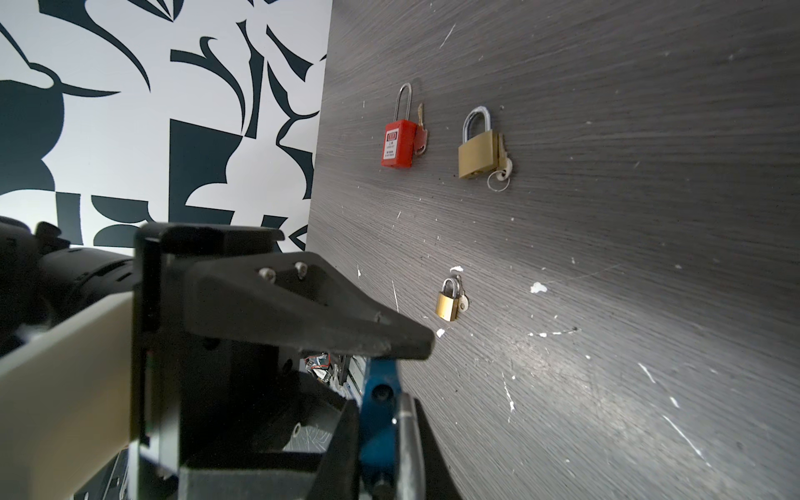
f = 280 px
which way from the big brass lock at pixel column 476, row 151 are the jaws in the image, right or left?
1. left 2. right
1. left
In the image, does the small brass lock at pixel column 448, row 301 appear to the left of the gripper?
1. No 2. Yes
1. No
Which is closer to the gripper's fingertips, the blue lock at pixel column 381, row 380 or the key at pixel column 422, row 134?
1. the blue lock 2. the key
1. the blue lock
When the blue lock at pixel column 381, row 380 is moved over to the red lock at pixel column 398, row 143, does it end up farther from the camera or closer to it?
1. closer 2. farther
2. farther
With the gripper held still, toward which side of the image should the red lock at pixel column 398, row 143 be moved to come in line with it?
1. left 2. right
1. left
